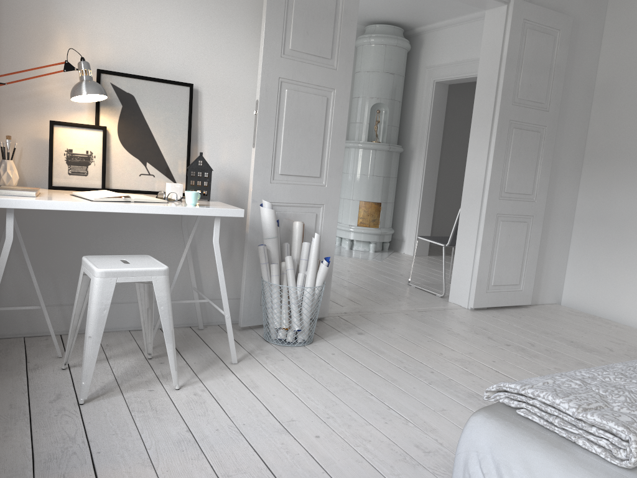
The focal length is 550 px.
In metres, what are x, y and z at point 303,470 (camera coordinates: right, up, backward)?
(-0.05, -0.79, -1.85)

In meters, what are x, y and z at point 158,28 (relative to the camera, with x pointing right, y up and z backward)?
(-0.85, 1.11, -2.93)

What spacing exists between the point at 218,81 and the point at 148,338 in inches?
57.8

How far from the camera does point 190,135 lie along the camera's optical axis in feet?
9.94

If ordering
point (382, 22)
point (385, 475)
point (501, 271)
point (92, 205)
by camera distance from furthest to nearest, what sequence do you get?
point (382, 22) → point (501, 271) → point (92, 205) → point (385, 475)

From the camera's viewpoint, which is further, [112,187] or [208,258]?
[208,258]

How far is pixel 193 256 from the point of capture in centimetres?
322

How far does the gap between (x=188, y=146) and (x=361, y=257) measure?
12.0ft

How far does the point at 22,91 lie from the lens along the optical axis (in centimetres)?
268

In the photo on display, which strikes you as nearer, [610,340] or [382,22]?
[610,340]

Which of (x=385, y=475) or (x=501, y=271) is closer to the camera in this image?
(x=385, y=475)

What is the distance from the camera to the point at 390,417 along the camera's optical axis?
232cm

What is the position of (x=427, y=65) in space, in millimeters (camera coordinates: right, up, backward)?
(1329, 2094, -6717)

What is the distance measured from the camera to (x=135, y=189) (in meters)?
2.92

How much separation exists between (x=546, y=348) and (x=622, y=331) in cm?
102

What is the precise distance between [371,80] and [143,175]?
428cm

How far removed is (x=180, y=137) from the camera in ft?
9.88

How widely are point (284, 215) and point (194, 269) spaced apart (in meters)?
0.62

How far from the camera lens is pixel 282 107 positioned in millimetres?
3207

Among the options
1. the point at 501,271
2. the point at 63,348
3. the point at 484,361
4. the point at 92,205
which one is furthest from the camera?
the point at 501,271

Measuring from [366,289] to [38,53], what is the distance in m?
3.03

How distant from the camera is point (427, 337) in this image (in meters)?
3.51

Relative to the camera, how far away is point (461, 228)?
4.45m
